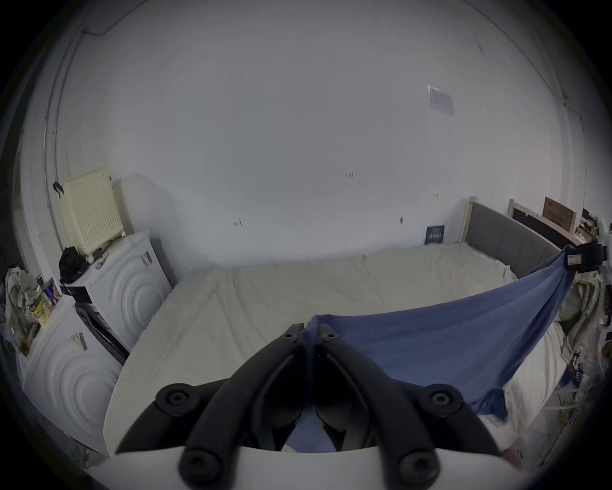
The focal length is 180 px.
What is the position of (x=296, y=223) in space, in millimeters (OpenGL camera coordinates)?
(-53, 122, -1003)

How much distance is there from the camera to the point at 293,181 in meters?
0.900

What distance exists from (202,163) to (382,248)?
1178 mm

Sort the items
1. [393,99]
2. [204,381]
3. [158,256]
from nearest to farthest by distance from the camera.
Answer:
[204,381] → [393,99] → [158,256]

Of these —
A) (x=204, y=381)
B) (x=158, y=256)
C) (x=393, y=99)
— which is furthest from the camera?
(x=158, y=256)

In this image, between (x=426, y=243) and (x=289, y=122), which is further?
(x=426, y=243)

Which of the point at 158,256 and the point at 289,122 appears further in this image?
the point at 158,256

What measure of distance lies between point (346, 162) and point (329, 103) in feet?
1.075

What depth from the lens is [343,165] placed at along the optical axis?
873 mm

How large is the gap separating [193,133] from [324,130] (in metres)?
0.696

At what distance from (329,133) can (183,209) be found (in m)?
0.934

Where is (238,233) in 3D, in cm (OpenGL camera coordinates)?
(-39.3, 7.2, -101.0)

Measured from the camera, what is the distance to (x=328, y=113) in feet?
2.456

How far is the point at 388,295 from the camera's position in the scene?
710mm

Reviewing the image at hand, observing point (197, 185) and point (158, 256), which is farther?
point (158, 256)

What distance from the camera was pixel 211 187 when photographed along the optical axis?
2.889 ft

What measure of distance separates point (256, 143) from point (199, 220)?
1.825 ft

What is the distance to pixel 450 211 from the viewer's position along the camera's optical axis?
1007 millimetres

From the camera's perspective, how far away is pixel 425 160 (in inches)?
33.83

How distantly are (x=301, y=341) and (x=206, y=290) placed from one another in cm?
93.3

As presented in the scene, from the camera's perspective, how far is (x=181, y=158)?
0.786 meters

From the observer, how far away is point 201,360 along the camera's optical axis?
1.592 feet

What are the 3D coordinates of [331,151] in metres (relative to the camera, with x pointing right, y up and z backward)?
(0.126, 0.476, -0.840)
